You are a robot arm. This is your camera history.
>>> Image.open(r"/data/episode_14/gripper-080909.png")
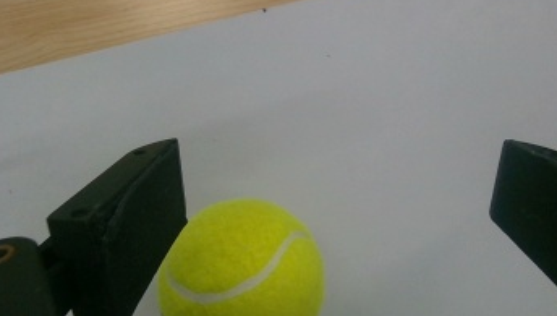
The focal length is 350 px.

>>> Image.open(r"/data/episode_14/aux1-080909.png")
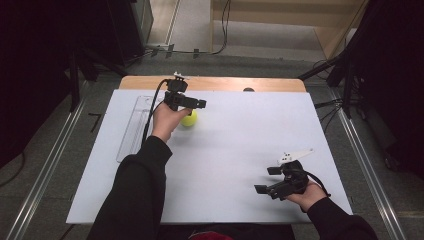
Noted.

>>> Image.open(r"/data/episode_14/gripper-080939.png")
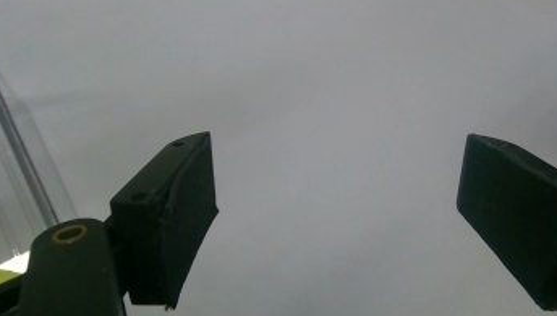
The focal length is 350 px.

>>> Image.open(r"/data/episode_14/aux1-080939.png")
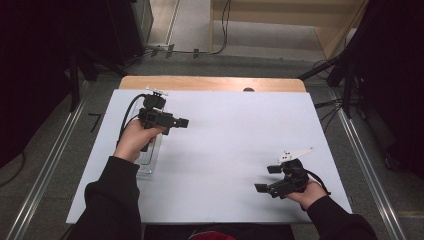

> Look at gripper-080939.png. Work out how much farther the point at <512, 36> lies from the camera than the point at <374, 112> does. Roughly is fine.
~0.07 m
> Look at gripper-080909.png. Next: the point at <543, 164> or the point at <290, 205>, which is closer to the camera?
the point at <543, 164>
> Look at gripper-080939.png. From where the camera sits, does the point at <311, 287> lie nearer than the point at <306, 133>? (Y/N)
Y
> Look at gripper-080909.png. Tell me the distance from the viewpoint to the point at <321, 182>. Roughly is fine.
~0.21 m
